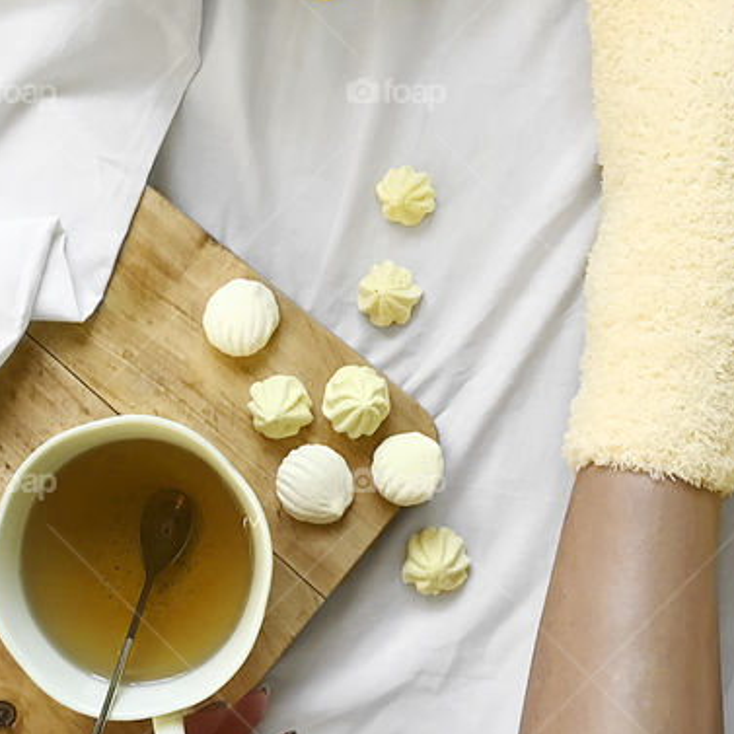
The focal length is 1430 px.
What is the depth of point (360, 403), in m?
0.800
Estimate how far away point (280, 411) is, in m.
0.794
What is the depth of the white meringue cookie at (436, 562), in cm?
81.7
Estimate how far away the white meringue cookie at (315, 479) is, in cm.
78.2
